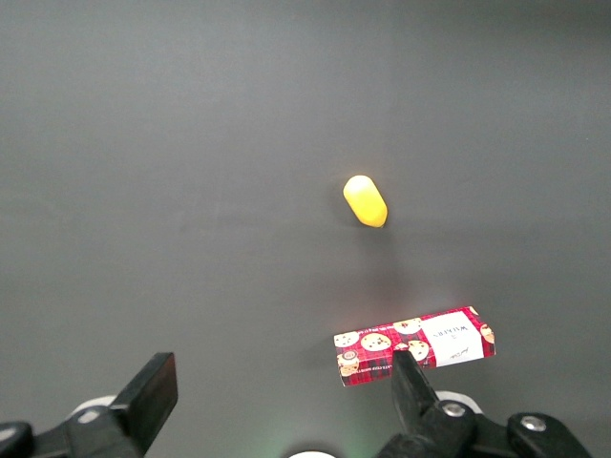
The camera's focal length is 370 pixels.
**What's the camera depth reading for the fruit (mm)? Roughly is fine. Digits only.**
536

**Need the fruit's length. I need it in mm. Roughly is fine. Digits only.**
88

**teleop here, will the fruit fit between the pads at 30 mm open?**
No

